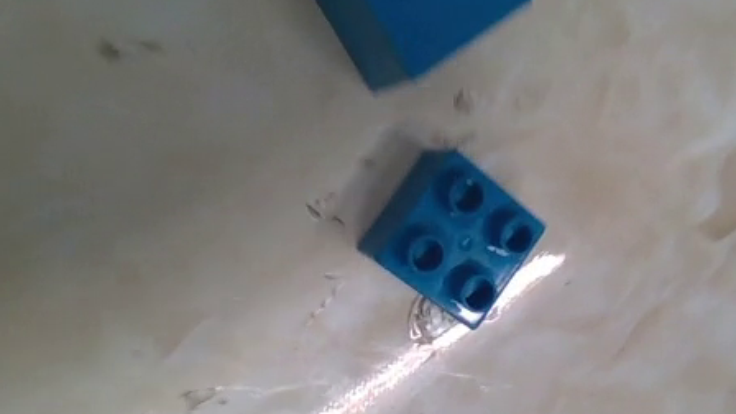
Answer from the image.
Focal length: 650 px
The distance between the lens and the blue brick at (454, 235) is 15 cm.
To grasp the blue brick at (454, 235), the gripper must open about 3 cm.
